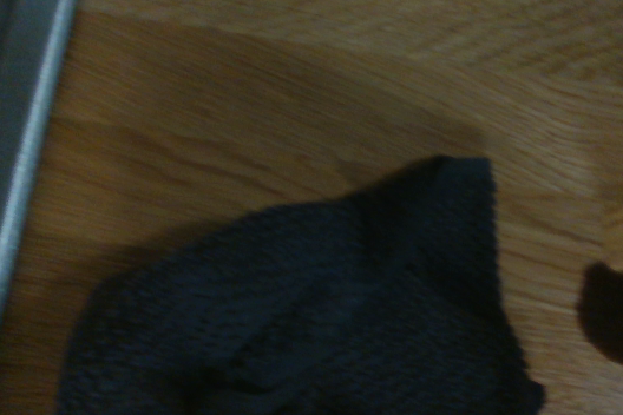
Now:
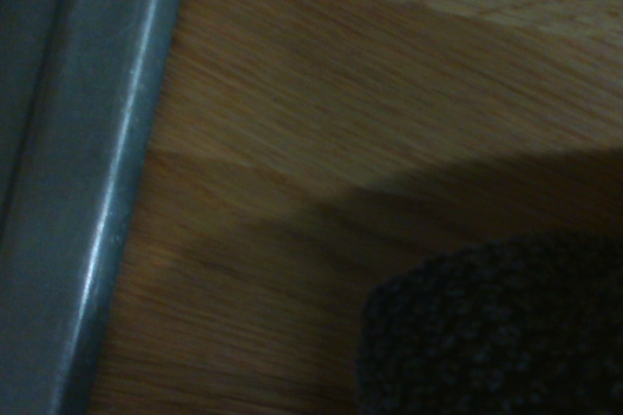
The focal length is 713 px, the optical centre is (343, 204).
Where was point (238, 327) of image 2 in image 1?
[104, 216]
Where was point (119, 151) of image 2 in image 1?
[31, 116]
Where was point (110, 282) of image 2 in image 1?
[27, 190]
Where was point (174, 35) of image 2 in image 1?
[67, 53]
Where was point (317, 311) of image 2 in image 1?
[151, 206]
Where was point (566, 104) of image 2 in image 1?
[303, 81]
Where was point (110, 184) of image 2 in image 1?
[26, 135]
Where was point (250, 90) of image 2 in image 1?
[112, 81]
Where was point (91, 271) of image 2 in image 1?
[15, 183]
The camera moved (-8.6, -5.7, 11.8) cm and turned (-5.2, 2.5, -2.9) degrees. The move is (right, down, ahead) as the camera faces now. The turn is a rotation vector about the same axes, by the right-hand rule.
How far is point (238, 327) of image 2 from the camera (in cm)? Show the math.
Match in image 1: (104, 216)
Lens distortion: small
Without the rotation = (104, 216) rotated by (5.2, -2.5, 2.9) degrees = (69, 138)
Shift in y = 138 - 327 = -189 px
Pixels from centre = 138 - 204 = -66 px
Depth = (focal length * move down - pixels from centre * move ahead) / shift = (713 * (-5.7) - (-66) * 11.8) / (-189) = (-4064.1 - (-778.8)) / (-189) = -3285.3 / (-189) = 17.4 cm
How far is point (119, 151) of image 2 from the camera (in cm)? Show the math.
Match in image 1: (31, 116)
Lens distortion: small
Without the rotation = (31, 116) rotated by (5.2, -2.5, 2.9) degrees = (-6, 30)
Shift in x = -6 - 119 = -125 px
Pixels from centre = -6 - 343 = -349 px
Depth = (focal length * move right - pixels from centre * move ahead) / shift = (713 * (-8.6) - (-349) * 11.8) / (-125) = (-6131.8 - (-4118.2)) / (-125) = -2013.6 / (-125) = 16.1 cm
